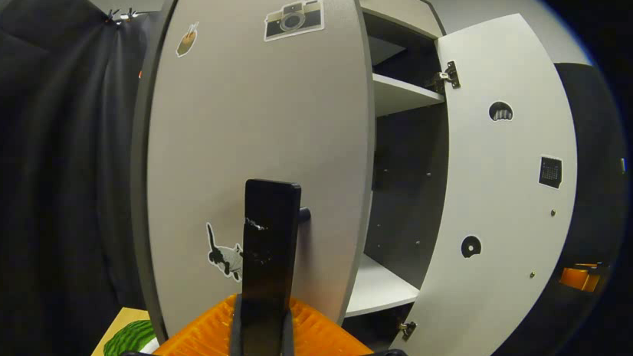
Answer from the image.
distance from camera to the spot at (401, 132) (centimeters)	49.0
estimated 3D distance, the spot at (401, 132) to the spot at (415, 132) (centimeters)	4.4
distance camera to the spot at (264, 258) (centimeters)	10.7
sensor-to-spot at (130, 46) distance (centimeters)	59.5
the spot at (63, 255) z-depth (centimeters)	42.9
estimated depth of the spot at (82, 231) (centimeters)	52.5
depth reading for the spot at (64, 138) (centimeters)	47.6
